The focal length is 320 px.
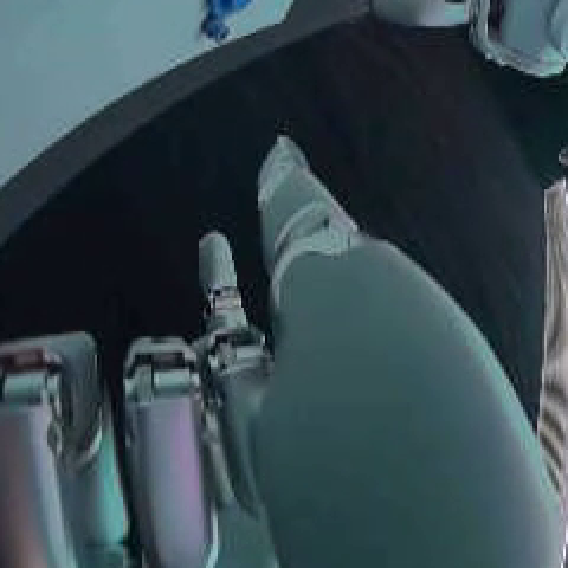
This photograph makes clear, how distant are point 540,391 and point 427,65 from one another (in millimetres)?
1509

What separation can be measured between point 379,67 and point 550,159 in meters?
1.829

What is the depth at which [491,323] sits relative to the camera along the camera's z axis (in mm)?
1155

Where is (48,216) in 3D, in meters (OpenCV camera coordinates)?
(-0.218, -0.052, 0.249)

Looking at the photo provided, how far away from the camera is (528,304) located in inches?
54.46

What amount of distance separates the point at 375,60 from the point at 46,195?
1386mm

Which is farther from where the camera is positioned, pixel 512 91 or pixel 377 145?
pixel 512 91

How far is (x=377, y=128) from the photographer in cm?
111.5

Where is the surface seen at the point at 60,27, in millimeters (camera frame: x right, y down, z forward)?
(-128, -118, 136)

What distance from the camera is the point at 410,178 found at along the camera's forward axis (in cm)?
112.6

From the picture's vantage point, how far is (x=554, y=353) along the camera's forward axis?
128.5 centimetres

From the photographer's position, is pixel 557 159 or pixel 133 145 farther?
pixel 557 159

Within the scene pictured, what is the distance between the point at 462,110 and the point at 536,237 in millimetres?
830

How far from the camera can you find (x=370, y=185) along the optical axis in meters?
1.007

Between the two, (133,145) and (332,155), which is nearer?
(133,145)

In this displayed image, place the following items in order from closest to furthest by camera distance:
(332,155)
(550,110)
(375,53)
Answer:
(332,155) < (375,53) < (550,110)

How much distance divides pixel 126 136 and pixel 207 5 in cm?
13.9

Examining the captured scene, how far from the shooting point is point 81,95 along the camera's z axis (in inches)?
7.73

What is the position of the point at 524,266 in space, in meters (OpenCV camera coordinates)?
(1.319, -0.096, 1.454)

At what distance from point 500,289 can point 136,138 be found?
1.497 m

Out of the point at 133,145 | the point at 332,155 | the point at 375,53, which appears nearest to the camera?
the point at 133,145

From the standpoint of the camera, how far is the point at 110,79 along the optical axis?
0.212m

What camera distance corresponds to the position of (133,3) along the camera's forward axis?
173mm
